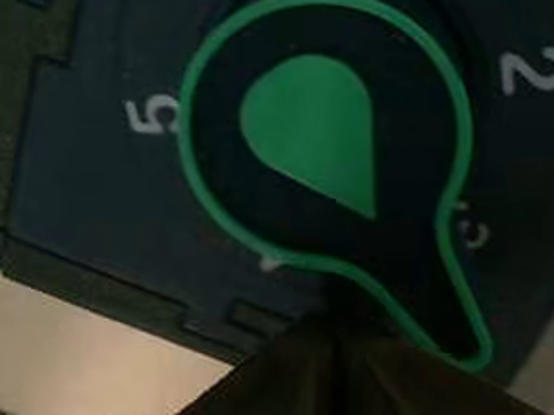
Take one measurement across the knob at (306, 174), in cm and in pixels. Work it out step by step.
Physical span: about 4.0 cm
Endpoints: (190, 184), (471, 161)
Span in pixels = sqrt((471 - 190)^2 + (184 - 161)^2) = 282 px
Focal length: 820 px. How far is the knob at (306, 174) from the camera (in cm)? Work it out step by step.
Distance from the camera = focal length * physical span / span in pixels = 820 * 4.0 / 282 = 11.6 cm
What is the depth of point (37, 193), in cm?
15.2
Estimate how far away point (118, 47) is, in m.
0.137
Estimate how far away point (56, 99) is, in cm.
14.3
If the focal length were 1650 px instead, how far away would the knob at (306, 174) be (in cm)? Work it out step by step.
Distance from the camera = focal length * physical span / span in pixels = 1650 * 4.0 / 282 = 23.4 cm
